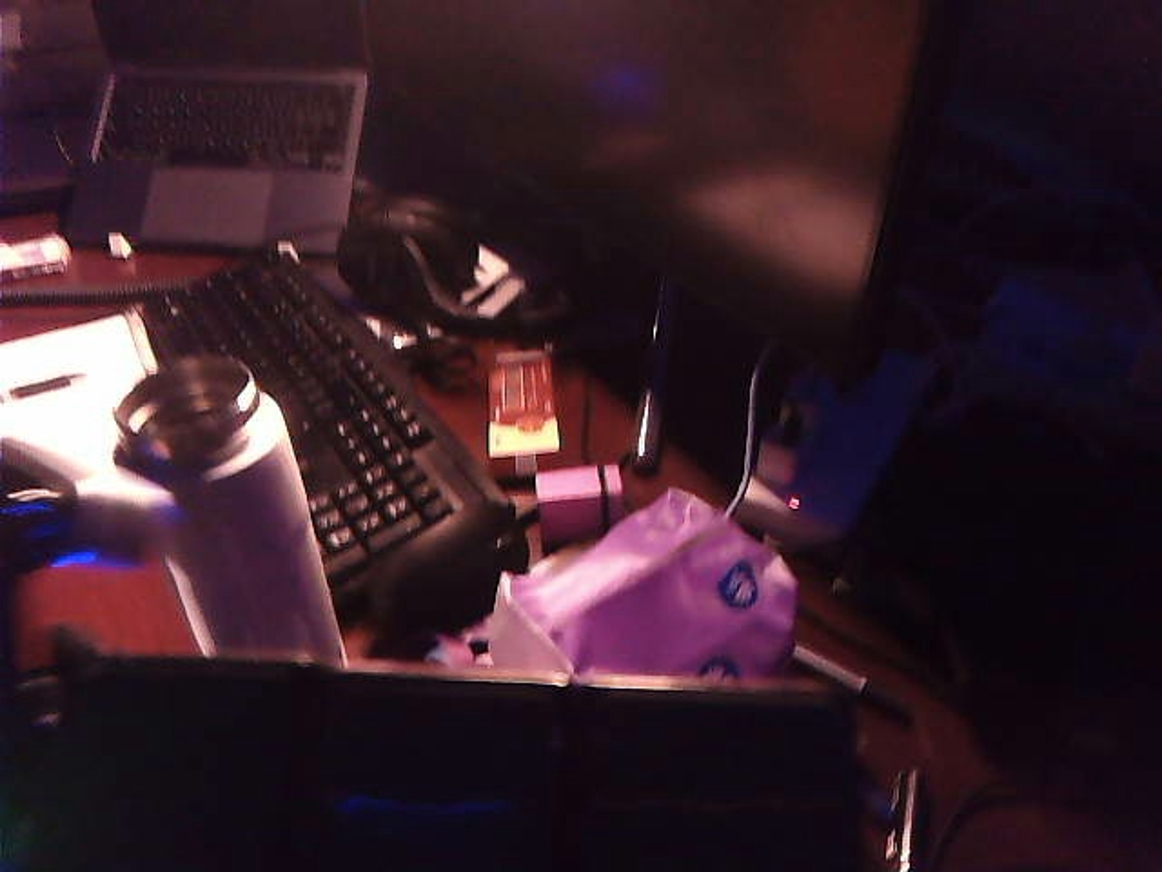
longest dimension the keyboard at (273, 126)
1: 277 mm
2: 1204 mm
3: 578 mm
=> 1
